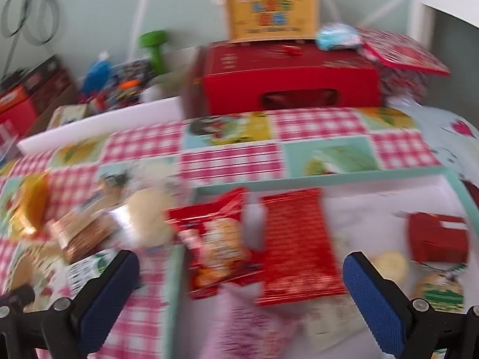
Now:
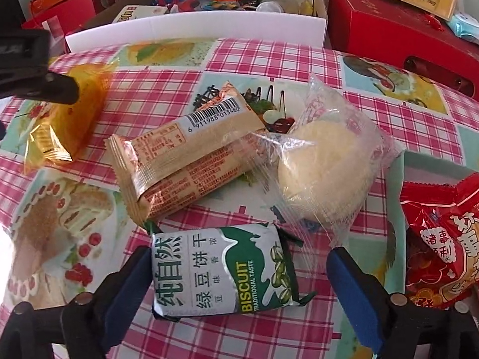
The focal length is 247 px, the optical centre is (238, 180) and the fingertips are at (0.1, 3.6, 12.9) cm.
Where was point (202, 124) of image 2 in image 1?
[85, 209]
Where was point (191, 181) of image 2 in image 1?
[85, 238]
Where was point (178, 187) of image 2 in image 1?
[79, 241]
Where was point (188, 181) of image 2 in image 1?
[83, 238]
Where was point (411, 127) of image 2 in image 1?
[231, 163]
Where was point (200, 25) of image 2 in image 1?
[99, 125]
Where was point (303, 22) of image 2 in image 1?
[162, 105]
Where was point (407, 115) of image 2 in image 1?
[230, 154]
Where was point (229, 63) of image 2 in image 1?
[114, 155]
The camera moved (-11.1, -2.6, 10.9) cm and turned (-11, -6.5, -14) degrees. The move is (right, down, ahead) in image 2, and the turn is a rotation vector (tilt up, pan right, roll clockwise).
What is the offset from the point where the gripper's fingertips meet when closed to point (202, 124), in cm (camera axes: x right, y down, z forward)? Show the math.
Same point in image 1: (85, 209)
Lens distortion: too large to triangulate
Depth by eye: about 12.9 cm
Right of the camera = (x - centre x) * depth / focal length = (202 - 238) * 12.9 / 247 = -1.9 cm
Down from the camera = (y - centre y) * depth / focal length = (124 - 180) * 12.9 / 247 = -2.9 cm
Offset = (right, down, depth) - fingertips = (-1.9, -2.9, 12.9) - (0.1, 3.6, 12.9) = (-2.0, -6.5, 0.0) cm
Would closing now pinch that exact spot? no
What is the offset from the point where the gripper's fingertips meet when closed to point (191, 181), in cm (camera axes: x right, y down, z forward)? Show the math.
Same point in image 1: (85, 238)
Lens distortion: too large to triangulate
Depth by eye: about 12.3 cm
Right of the camera = (x - centre x) * depth / focal length = (191 - 238) * 12.3 / 247 = -2.3 cm
Down from the camera = (y - centre y) * depth / focal length = (181 - 180) * 12.3 / 247 = 0.0 cm
Offset = (right, down, depth) - fingertips = (-2.3, 0.0, 12.3) - (0.1, 3.6, 12.9) = (-2.4, -3.6, -0.6) cm
Would closing now pinch that exact spot? no
